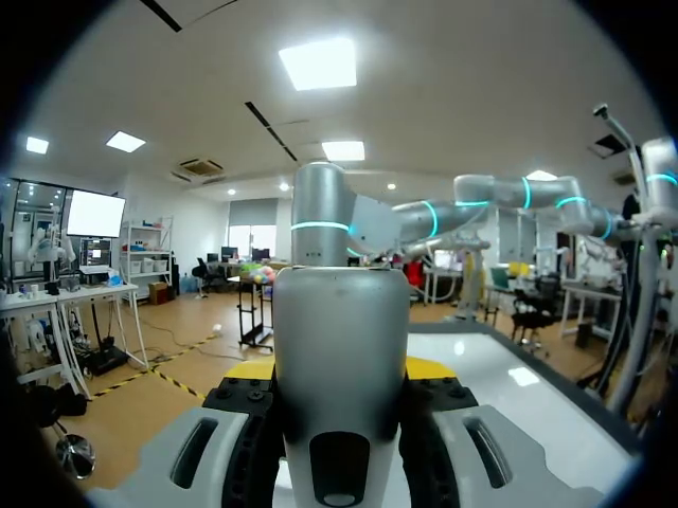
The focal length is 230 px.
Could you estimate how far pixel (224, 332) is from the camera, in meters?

Around 2.453m.

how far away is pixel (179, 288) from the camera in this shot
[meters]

Roughly 4.070m.

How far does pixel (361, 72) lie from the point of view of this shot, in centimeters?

The depth is 146.3cm.

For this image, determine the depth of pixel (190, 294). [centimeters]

Estimated at 421.8cm.

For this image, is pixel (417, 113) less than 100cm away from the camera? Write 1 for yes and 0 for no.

0

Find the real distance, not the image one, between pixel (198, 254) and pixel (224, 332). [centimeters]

Close to 336.5cm.

